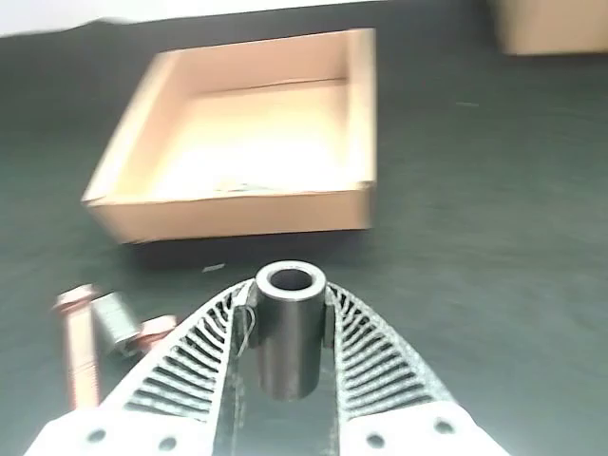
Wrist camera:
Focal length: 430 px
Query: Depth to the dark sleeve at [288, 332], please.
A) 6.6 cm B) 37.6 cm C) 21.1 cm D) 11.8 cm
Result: D
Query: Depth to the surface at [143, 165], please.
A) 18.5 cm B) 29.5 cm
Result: B
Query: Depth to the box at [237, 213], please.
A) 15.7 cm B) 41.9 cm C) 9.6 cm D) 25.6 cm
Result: D
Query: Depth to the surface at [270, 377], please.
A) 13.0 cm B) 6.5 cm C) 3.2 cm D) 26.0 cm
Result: A
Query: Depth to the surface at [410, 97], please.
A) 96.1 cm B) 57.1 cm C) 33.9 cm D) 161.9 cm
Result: C
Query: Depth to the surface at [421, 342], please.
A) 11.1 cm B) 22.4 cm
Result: B
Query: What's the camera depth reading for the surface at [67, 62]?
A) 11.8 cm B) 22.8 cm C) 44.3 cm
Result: C
